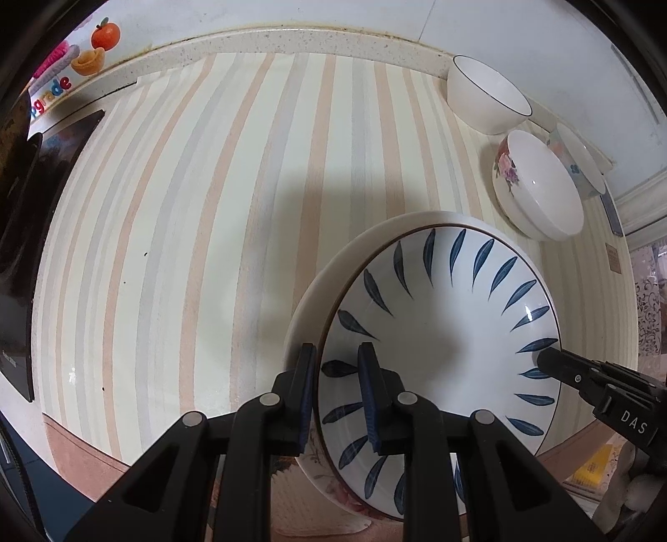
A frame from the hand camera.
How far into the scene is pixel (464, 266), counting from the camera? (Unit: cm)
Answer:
Around 15.5 cm.
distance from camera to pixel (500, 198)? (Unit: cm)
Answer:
Around 19.2 cm.
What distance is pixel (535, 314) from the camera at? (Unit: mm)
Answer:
Around 145 mm.
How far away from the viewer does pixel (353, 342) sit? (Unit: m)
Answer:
Around 0.131 m.
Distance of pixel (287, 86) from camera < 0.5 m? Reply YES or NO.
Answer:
YES.
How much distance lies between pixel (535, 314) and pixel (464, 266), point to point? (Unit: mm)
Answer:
Around 70 mm.
